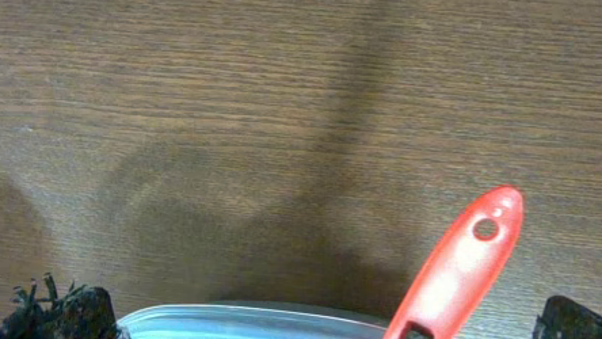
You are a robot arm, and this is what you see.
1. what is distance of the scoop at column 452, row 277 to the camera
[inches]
5.1 inches
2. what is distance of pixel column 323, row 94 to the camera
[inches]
8.8 inches
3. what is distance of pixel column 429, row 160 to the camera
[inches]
8.6 inches
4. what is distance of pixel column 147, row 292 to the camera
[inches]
9.7 inches
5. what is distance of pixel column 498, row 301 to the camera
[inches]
8.6 inches
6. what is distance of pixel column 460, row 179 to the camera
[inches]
8.5 inches
